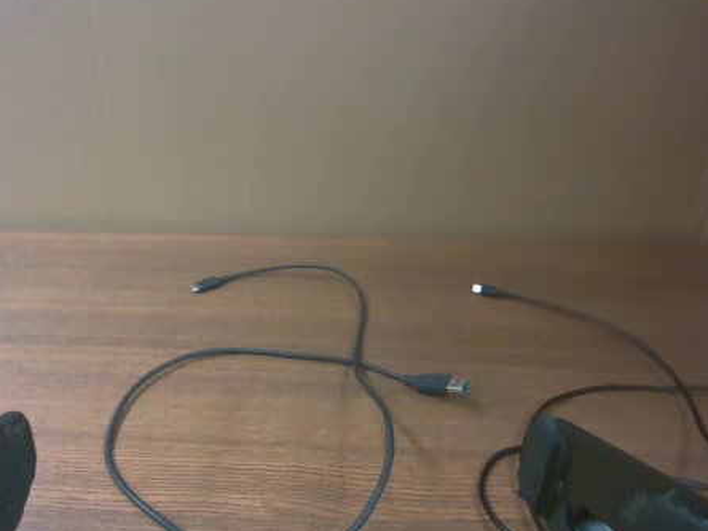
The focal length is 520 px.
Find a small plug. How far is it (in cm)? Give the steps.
Pixel: (436, 385)
Endpoints: (410, 383), (469, 385)
Span in the image = √((469 - 410)² + (385 - 383)²) = 59 px
True span ≈ 4.3 cm
Distance = focal length · true span / span in the image = 520 · 4.3 / 59 = 37.9 cm
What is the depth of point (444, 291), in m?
0.53
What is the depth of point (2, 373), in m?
0.40
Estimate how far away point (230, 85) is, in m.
0.58
